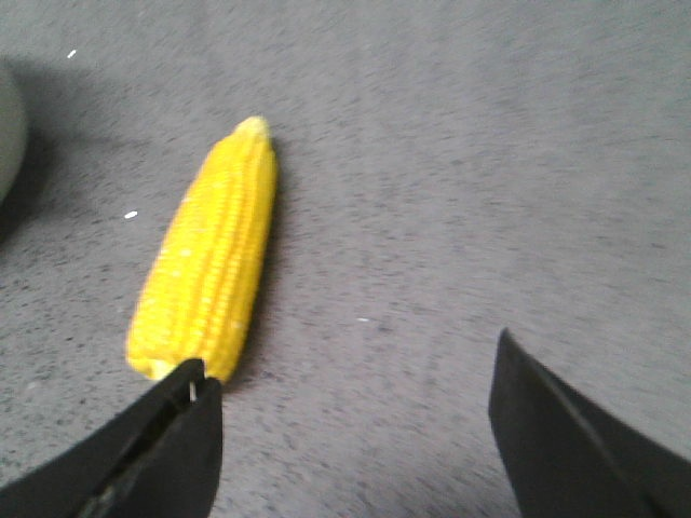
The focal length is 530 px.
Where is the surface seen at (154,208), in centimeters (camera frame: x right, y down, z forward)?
(-11.9, -2.4, 33.8)

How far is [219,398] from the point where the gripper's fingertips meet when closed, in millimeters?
30

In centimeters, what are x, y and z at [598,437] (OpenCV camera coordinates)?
(3.7, 2.8, 7.7)

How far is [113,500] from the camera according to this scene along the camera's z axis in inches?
2.73

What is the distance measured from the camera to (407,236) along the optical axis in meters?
0.319

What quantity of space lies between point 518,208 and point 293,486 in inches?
8.12

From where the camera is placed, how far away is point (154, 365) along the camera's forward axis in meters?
0.237

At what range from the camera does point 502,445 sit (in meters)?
0.109

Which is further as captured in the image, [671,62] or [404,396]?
[671,62]

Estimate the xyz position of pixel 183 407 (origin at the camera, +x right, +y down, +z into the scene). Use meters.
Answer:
(-0.028, 0.028, 0.094)

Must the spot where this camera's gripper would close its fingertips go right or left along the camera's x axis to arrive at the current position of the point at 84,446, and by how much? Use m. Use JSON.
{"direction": "left", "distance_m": 0.041}

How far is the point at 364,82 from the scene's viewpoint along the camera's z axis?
40.9 cm

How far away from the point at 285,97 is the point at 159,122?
0.307 ft

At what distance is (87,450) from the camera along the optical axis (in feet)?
0.256

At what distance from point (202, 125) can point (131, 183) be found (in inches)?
2.68

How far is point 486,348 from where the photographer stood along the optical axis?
0.903 feet

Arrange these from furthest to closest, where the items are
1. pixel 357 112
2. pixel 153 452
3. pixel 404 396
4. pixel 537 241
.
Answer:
pixel 357 112 > pixel 537 241 > pixel 404 396 > pixel 153 452

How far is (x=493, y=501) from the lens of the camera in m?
0.233

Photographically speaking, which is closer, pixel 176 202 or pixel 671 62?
pixel 176 202

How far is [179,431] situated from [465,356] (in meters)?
0.203

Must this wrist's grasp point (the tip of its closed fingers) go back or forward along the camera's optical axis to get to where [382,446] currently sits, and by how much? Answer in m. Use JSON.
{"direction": "forward", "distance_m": 0.131}

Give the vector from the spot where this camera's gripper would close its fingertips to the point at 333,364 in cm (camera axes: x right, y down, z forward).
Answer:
(-0.8, 2.8, 15.6)

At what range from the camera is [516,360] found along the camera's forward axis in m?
0.104

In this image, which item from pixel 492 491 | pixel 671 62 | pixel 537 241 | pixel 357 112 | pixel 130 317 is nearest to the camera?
pixel 492 491

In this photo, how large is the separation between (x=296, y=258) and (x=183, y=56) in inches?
8.94

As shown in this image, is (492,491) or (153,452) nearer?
(153,452)

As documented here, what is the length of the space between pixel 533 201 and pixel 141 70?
314mm
